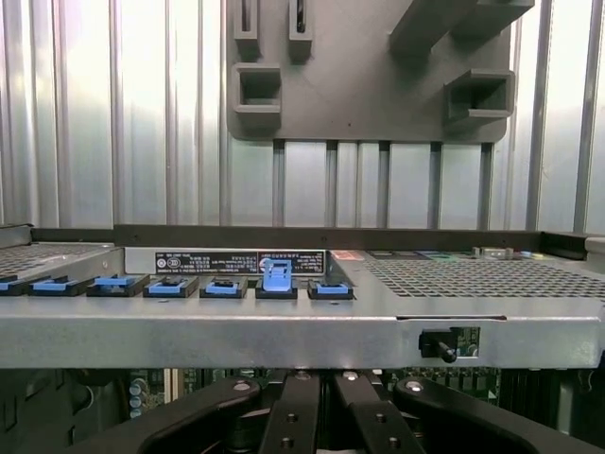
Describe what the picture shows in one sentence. A dark gripper reaches toward a metal computer or server chassis with a row of blue-and-black latches and perforated panels, with a ribbed metallic surface and a grey plate with raised holders behind it.
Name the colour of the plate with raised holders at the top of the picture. The plate is grey.
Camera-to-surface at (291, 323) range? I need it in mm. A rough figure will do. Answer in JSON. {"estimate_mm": 116}
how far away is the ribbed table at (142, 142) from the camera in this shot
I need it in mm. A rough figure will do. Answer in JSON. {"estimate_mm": 274}
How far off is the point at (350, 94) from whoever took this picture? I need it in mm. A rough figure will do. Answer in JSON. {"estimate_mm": 273}
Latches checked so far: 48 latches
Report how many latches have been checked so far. 48 latches
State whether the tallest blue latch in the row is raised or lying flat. Raised.
